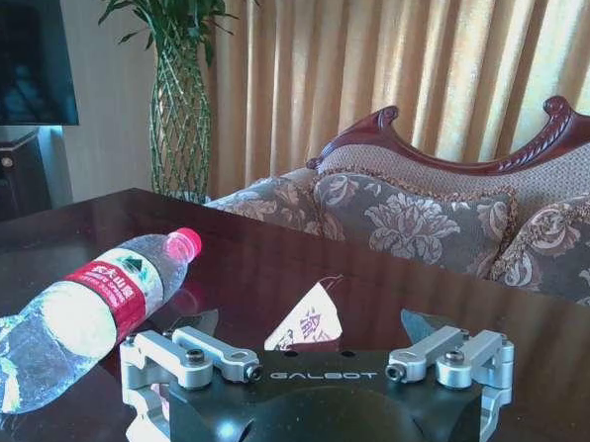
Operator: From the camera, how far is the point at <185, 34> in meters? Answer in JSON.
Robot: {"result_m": 1.8}
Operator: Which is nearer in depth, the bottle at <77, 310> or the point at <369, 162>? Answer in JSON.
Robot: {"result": "bottle at <77, 310>"}
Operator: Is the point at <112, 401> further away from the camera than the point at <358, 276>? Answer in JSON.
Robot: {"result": false}
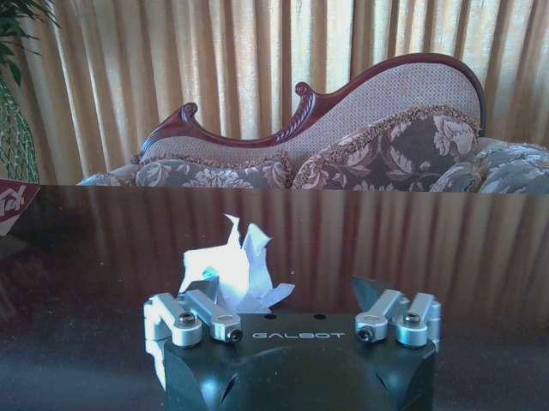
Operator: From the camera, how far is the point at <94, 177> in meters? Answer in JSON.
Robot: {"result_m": 1.5}
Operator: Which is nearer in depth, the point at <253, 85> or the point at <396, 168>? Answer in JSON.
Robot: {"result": "point at <396, 168>"}
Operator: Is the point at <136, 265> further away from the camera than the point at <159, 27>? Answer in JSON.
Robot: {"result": false}
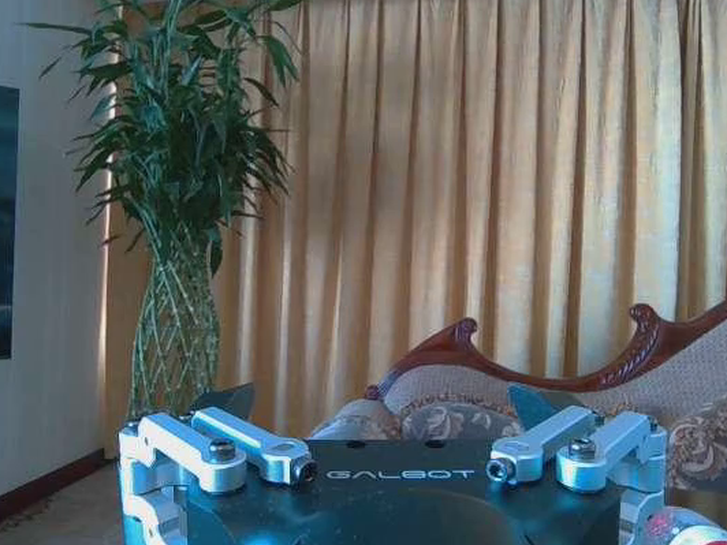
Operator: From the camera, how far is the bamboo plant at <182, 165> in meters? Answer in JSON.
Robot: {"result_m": 1.8}
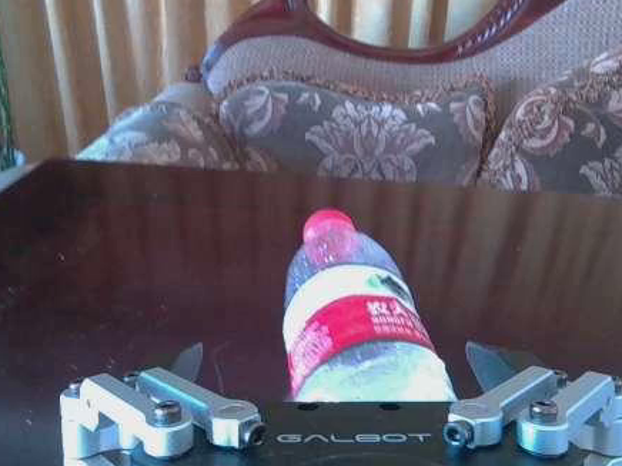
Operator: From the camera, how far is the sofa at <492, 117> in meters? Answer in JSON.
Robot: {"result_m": 1.4}
